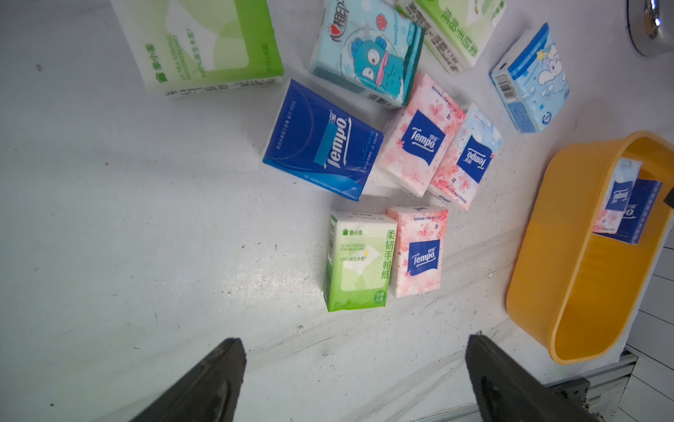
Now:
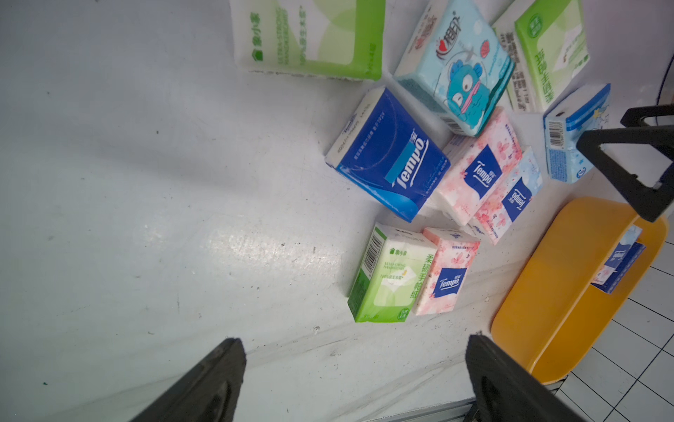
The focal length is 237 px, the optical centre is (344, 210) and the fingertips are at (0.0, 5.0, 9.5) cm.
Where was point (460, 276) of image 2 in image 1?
[435, 249]
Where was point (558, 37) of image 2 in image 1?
out of view
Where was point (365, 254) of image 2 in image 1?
[328, 243]
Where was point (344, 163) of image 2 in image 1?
[268, 155]
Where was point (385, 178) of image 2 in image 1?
[314, 161]
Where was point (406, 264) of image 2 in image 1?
[365, 243]
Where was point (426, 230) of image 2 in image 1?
[389, 210]
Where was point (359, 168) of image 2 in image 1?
[285, 157]
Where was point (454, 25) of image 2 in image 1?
[341, 9]
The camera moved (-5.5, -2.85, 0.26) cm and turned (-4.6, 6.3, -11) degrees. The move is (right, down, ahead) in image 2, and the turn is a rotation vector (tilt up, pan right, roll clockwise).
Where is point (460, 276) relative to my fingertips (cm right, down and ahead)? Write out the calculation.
In image 1: (435, 249)
Lens distortion: small
Corrected for the turn = (435, 249) rotated by (4.6, -6.3, 11) degrees = (399, 242)
Disparity in x = 399 - 460 = -61 px
Pixels from centre = 399 - 344 = 55 px
Depth = (focal length · move right - pixels from centre · move ahead) / disparity = (237 · (-5.5) - 55 · 0.26) / (-61) = (-1303.5 - 14.3) / (-61) = -1317.8 / (-61) = 21.6 cm
Right of the camera ≈ 10.5 cm
Down from the camera ≈ 5.6 cm
From the fingertips = (right, down, depth) - fingertips = (10.5, 5.6, 21.6) - (0.0, 5.0, 9.5) = (10.5, 0.6, 12.1) cm
Is that point where the fingertips would close? no
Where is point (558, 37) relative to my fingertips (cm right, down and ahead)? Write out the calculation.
In image 1: out of view, so can't triangulate
Estimated depth ≈ 16.1 cm
Right of the camera ≈ 14.6 cm
Down from the camera ≈ -11.1 cm
From the fingertips = (right, down, depth) - fingertips = (14.6, -11.1, 16.1) - (0.0, 5.0, 9.5) = (14.6, -16.1, 6.6) cm
Is that point where the fingertips would close? no
